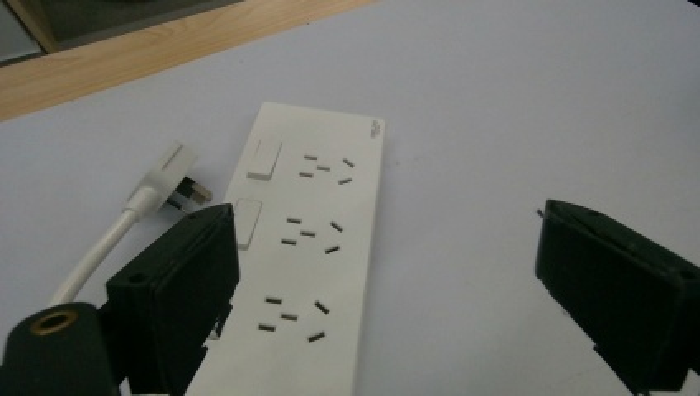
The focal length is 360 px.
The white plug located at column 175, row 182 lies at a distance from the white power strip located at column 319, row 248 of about 8.6cm.
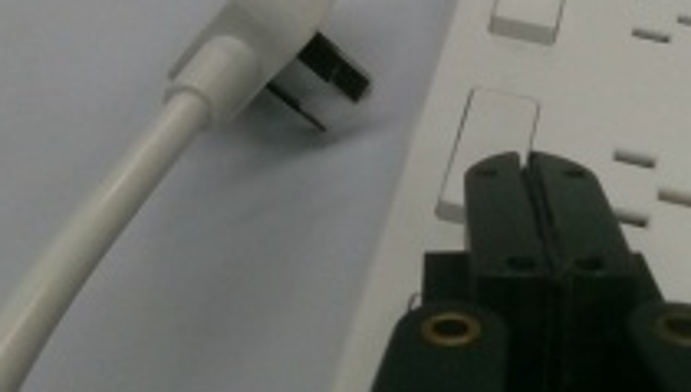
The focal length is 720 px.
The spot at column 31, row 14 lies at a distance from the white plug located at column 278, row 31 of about 8.8cm.
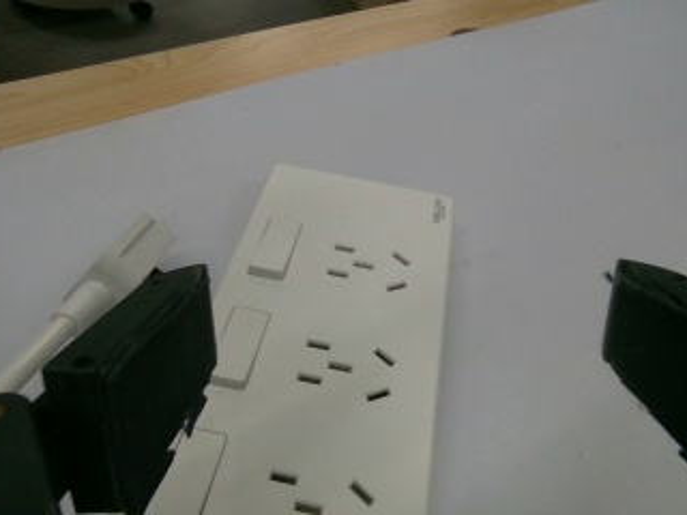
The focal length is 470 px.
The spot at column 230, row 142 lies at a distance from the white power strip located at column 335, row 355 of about 15.2cm.
